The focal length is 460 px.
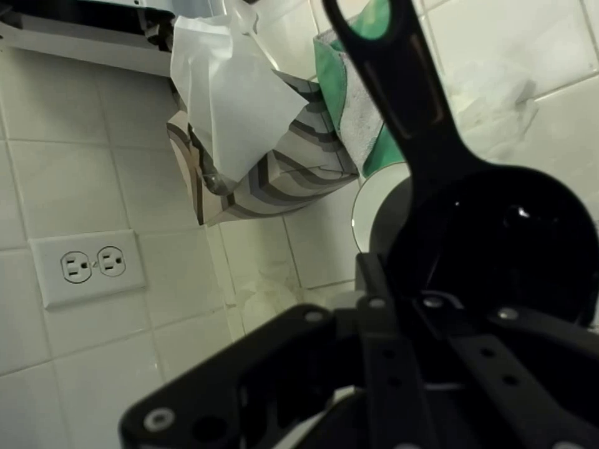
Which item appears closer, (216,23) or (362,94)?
(216,23)

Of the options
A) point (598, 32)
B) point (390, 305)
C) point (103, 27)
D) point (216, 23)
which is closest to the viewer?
point (390, 305)

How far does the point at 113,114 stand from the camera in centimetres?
58.6

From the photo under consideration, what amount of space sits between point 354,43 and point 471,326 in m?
0.088

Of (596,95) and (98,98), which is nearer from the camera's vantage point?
(596,95)

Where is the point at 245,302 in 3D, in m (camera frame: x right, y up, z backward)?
(-0.068, -0.098, -0.573)

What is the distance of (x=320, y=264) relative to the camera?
1.748 feet

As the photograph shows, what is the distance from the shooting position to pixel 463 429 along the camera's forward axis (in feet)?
0.278

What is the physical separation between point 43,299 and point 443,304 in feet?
1.526

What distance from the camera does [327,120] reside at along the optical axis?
46.8 cm

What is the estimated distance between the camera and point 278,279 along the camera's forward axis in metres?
0.563

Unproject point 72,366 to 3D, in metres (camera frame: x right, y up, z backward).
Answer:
(-0.237, -0.148, -0.478)

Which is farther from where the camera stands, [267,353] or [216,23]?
[216,23]

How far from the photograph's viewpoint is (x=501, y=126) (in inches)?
14.97

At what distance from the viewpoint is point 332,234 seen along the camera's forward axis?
0.518 m

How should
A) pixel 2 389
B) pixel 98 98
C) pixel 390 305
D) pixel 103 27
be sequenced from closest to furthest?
pixel 390 305, pixel 2 389, pixel 103 27, pixel 98 98

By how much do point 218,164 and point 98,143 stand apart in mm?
249

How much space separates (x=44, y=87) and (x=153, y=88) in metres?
0.148

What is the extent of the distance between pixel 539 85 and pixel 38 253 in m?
0.502

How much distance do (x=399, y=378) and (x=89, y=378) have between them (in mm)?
484

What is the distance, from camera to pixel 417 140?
0.152 metres

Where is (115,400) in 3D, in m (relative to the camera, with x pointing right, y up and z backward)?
(-0.200, -0.192, -0.498)

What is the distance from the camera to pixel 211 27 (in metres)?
0.306
